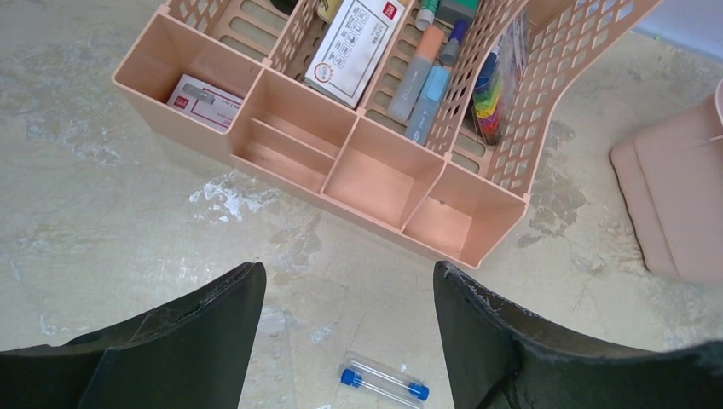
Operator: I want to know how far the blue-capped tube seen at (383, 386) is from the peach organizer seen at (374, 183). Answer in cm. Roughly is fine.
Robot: 19 centimeters.
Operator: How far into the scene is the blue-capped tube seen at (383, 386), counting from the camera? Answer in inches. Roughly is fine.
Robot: 13 inches.
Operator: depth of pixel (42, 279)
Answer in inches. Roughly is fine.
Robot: 11 inches.
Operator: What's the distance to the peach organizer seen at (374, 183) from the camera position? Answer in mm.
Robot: 345 millimeters.
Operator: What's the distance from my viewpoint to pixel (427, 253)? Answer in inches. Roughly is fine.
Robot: 14 inches.
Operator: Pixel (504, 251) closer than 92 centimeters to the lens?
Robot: Yes.
